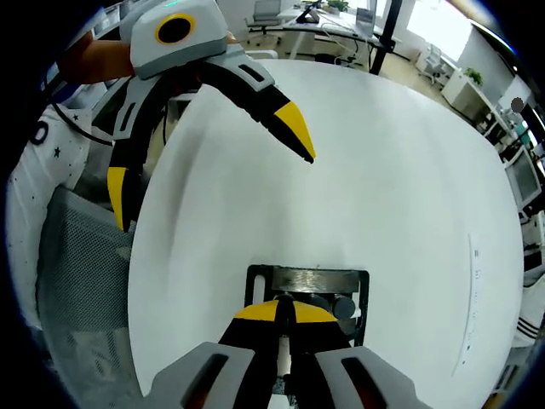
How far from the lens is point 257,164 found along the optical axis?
240 millimetres

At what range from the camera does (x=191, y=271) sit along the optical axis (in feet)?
0.635

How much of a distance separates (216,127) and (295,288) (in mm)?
270

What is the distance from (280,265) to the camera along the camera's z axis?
19.7cm

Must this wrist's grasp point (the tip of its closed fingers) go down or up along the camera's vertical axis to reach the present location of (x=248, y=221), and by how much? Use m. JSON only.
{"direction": "up", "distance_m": 0.055}

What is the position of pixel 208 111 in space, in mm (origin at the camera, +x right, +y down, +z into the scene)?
(-136, -198, 282)

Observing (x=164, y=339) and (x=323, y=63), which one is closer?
(x=164, y=339)

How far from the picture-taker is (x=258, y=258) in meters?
0.200

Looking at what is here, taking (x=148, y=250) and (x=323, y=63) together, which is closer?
(x=148, y=250)

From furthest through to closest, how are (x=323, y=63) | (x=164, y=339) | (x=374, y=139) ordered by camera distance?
(x=323, y=63), (x=374, y=139), (x=164, y=339)

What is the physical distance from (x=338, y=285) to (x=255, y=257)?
0.096 metres

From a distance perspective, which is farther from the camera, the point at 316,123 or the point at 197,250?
the point at 316,123

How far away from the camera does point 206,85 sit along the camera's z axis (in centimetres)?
31.8

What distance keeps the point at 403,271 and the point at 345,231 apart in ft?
0.332

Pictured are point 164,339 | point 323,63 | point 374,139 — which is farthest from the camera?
point 323,63

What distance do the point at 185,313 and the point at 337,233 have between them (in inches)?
8.33

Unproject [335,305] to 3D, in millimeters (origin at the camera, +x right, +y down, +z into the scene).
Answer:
(43, 70, 125)

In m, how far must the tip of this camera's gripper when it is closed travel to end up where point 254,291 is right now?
0.072

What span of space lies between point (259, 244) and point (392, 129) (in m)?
0.317

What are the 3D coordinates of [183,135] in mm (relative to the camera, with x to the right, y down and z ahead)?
(-171, -142, 264)

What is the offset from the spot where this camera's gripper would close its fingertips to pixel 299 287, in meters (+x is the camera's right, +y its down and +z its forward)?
(0.012, 0.000, 0.021)

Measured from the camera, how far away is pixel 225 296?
0.185 m

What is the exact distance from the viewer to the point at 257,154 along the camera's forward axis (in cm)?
24.5

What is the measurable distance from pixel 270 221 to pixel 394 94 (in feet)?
1.500

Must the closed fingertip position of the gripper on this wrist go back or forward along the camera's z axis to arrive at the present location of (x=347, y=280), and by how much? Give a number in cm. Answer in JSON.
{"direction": "forward", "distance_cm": 2.4}

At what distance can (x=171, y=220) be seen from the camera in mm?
214

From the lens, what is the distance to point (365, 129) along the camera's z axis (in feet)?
0.871
